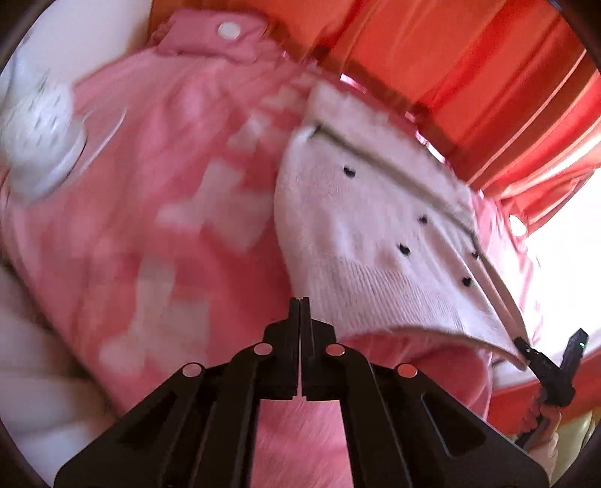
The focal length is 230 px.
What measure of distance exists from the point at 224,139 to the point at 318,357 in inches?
10.66

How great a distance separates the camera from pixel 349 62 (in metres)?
0.463

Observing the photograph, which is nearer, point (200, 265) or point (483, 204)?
point (200, 265)

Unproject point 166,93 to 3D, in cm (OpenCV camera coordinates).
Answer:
(-20.7, -23.2, 25.3)

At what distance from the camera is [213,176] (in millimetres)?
228

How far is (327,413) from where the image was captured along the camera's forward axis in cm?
15.4

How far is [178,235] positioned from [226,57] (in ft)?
1.429

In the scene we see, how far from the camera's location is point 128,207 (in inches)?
6.64

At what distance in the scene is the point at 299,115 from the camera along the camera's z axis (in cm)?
35.0

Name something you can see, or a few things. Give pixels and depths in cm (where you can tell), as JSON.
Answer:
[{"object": "orange curtain", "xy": [469, 75]}, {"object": "small cream knitted sweater", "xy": [375, 233]}, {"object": "pink blanket", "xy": [157, 210], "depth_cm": 18.3}, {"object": "white snap", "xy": [225, 33]}]

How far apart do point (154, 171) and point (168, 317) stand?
0.491ft

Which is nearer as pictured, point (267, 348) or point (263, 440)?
point (267, 348)

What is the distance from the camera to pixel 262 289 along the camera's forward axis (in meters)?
0.195

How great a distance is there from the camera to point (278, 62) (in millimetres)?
437

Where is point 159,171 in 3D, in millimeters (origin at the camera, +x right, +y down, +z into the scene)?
(-149, -77, 201)

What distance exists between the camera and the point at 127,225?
0.530ft

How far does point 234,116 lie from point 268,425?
35.9 cm

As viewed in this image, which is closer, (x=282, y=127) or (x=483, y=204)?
(x=282, y=127)
